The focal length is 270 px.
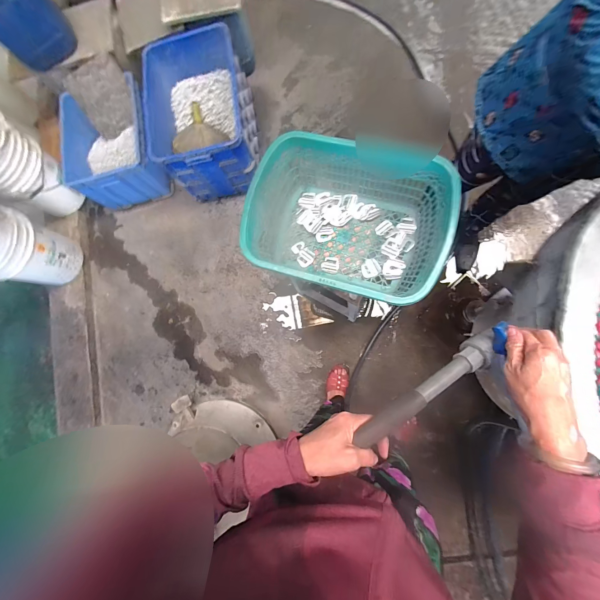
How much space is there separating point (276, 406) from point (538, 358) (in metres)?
1.22

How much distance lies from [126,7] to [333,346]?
1886 millimetres

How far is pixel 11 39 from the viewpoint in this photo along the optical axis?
47.25 inches

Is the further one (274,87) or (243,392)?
(274,87)

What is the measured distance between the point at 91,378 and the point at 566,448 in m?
1.84

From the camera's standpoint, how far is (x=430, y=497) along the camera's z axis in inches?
48.19

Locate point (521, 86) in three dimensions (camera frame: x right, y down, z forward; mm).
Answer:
(445, -430, 549)

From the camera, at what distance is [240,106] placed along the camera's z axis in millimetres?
1252

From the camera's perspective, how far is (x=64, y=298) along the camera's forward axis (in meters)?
1.55

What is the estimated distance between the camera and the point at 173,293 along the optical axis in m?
1.52

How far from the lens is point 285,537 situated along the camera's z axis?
0.783 feet

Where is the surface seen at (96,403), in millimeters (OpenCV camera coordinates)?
(-1091, 553, 1466)

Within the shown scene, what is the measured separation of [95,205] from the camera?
1.61 metres

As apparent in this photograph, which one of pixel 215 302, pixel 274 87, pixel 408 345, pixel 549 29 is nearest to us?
pixel 549 29

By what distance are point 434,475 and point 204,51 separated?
224.4cm

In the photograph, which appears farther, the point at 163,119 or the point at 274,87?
the point at 274,87

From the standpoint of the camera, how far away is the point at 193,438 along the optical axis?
3.463 feet

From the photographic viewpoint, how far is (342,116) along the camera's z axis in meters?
1.46

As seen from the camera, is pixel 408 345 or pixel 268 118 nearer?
pixel 408 345

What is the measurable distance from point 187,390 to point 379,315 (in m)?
1.06

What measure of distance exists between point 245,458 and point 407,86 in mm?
1738

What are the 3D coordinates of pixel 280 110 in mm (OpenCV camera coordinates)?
(-110, -1084, 1568)

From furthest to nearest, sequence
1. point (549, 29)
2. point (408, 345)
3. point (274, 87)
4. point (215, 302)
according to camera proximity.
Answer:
point (274, 87)
point (215, 302)
point (408, 345)
point (549, 29)
